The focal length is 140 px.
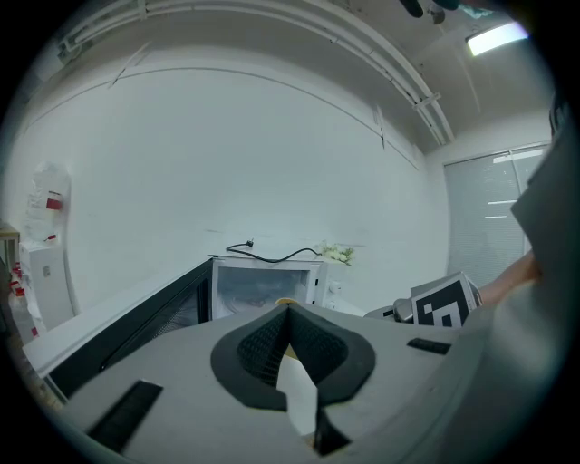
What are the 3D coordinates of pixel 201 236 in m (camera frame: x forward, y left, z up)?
(0.611, 0.441, -0.021)

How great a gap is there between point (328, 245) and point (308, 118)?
0.939 m

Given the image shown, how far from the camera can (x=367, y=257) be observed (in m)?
1.000

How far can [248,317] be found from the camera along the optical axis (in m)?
0.083

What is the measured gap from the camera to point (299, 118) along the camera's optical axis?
817 mm

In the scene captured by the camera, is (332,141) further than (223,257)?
Yes

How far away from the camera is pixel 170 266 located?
547 mm

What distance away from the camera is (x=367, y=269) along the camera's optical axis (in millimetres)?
1003

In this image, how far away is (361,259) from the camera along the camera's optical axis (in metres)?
0.974

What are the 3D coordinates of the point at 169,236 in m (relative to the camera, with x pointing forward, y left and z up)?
(0.552, 0.606, -0.026)

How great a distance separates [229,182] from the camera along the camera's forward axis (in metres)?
0.663

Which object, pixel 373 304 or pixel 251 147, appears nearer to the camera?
pixel 251 147

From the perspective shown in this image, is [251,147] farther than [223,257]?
Yes

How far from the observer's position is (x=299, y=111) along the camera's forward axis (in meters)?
0.820

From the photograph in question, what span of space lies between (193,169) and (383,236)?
1478 mm

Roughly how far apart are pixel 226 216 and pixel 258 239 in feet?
0.682

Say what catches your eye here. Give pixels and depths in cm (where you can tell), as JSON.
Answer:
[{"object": "microwave", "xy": [262, 282], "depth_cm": 68.1}, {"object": "container", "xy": [285, 302]}]

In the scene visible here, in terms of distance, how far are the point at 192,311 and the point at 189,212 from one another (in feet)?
1.740
